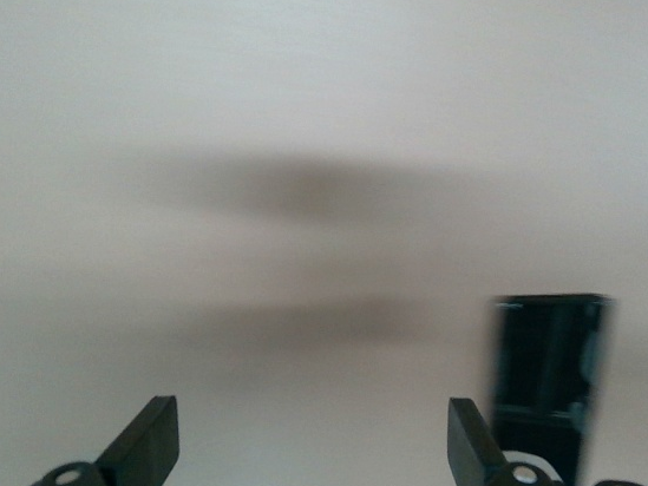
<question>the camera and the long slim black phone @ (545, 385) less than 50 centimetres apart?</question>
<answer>Yes.</answer>
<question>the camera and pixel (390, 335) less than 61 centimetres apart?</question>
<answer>Yes.</answer>
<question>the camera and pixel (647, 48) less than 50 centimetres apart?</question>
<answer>Yes.</answer>
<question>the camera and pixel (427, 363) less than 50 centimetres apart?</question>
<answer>Yes.</answer>
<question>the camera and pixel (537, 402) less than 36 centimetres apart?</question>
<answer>Yes.</answer>
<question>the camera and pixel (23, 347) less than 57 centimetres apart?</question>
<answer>Yes.</answer>
